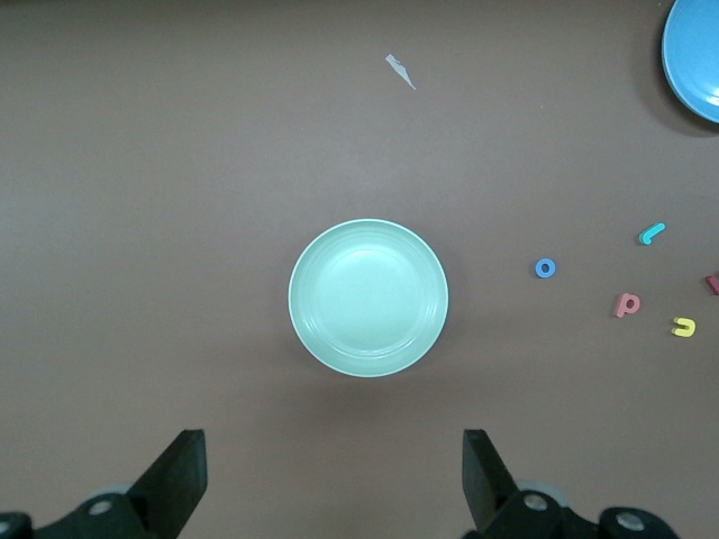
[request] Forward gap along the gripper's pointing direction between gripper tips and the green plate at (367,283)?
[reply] 39.7 centimeters.
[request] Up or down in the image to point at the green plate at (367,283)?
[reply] Up.
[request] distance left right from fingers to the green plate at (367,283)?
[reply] Right by 1.6 centimeters.
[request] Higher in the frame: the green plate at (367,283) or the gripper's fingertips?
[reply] The green plate at (367,283).
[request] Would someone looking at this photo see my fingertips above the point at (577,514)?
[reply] Yes.
